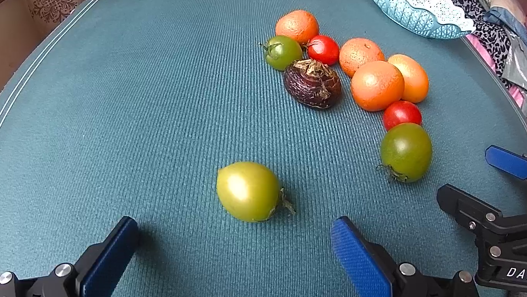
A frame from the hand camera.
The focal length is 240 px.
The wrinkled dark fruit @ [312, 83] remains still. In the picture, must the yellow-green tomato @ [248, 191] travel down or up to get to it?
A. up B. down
A.
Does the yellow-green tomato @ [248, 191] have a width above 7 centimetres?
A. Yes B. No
B.
